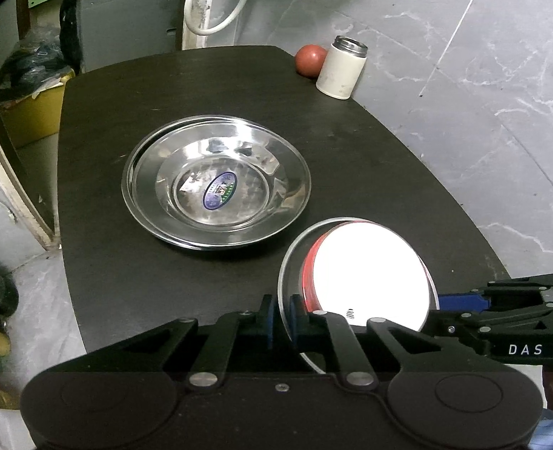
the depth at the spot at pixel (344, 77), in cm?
roughly 39.4 centimeters
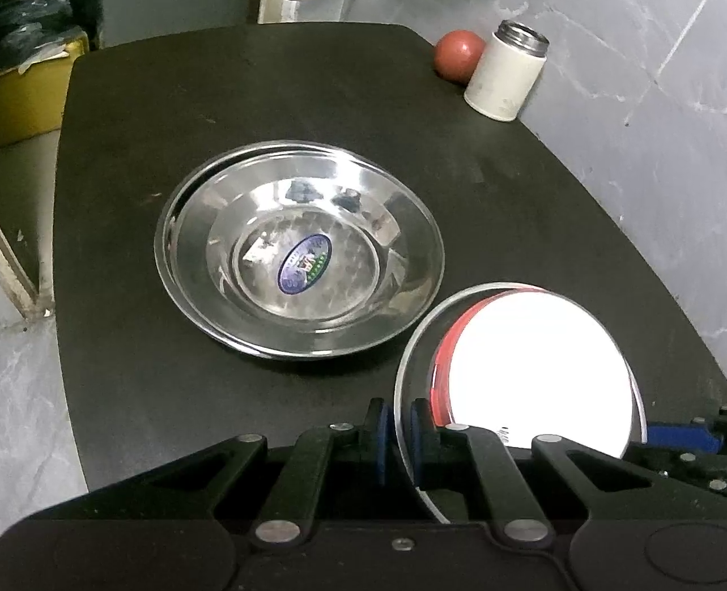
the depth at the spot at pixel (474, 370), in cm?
roughly 15.0 centimeters
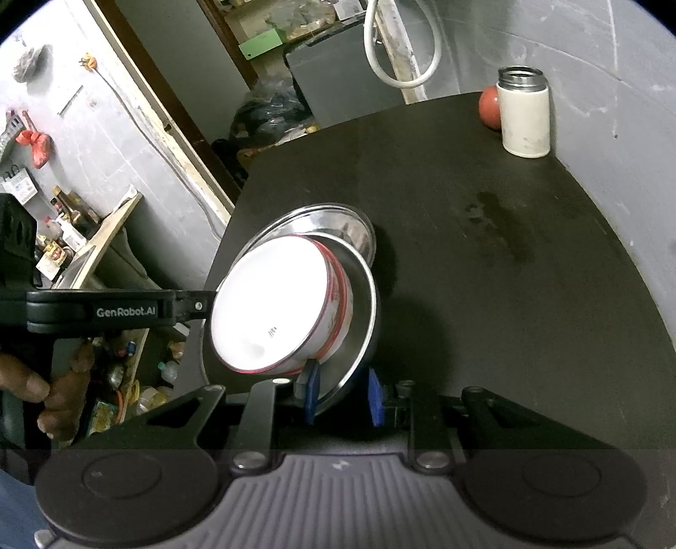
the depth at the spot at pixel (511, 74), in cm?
roughly 25.4 centimeters
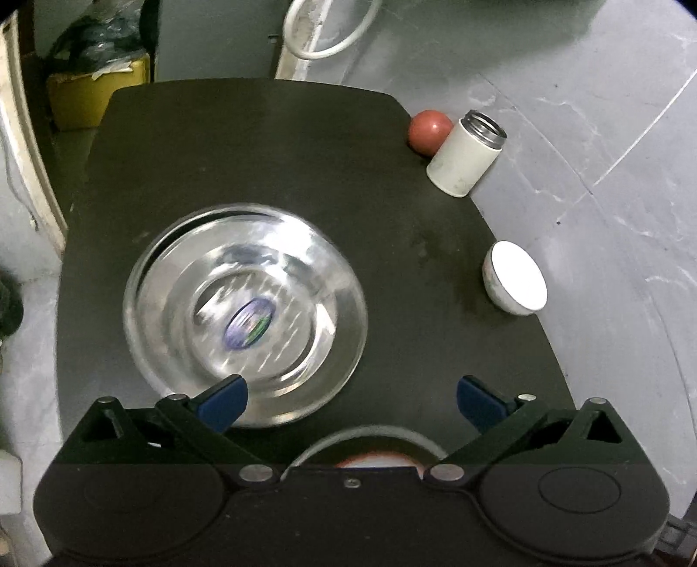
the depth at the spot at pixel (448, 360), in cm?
roughly 27.8 centimeters
